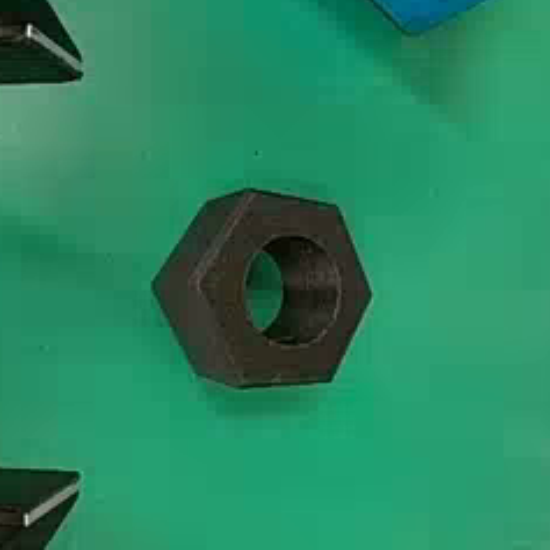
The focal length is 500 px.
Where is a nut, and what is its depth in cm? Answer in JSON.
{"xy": [223, 307], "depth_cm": 20.2}
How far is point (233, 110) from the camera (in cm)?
26.0
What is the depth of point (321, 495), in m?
0.295
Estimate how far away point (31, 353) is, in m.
0.203
